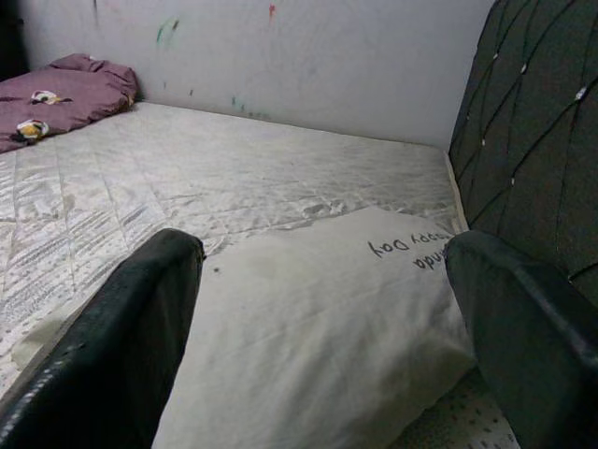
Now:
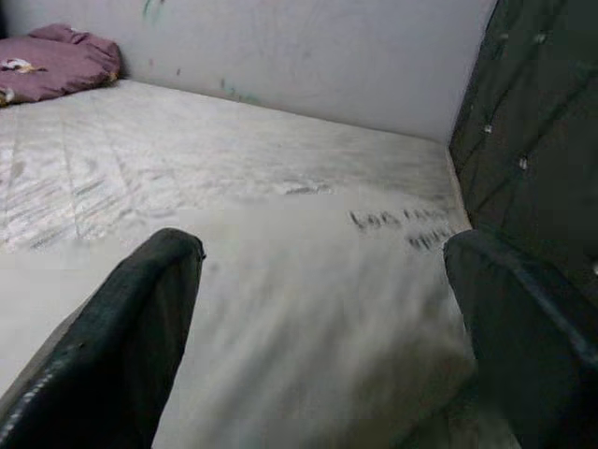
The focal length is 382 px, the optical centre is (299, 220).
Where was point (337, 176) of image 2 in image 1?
[348, 190]
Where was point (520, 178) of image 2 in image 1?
[510, 193]
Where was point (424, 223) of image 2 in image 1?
[427, 246]
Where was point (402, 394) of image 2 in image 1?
[415, 385]
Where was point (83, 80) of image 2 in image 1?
[106, 108]
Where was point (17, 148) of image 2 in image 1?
[62, 181]
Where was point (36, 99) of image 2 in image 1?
[67, 130]
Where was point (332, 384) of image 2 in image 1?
[365, 381]
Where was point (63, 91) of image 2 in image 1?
[89, 119]
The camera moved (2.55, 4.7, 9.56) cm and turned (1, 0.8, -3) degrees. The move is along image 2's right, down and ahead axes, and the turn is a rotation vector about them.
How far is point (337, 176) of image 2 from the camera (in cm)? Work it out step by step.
Same point in image 1: (348, 190)
Lens distortion: small
With the camera's turn undone = (348, 190) rotated by (-1, -0.8, 3) degrees = (344, 199)
Disparity in y = 199 - 176 = 23 px
Pixels from centre = 199 - 220 = -21 px
Depth = (focal length * move down - pixels from centre * move ahead) / disparity = (382 * 4.7 - (-21) * 9.56) / 23 = (1795.4 - (-200.76)) / 23 = 1996.16 / 23 = 86.8 cm
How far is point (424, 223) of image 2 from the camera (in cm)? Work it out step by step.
Same point in image 1: (427, 246)
Lens distortion: small
With the camera's turn undone = (427, 246) rotated by (-1, -0.8, 3) degrees = (420, 259)
Disparity in y = 259 - 223 = 36 px
Pixels from centre = 259 - 220 = 39 px
Depth = (focal length * move down - pixels from centre * move ahead) / disparity = (382 * 4.7 - 39 * 9.56) / 36 = (1795.4 - 372.84) / 36 = 1422.56 / 36 = 39.5 cm
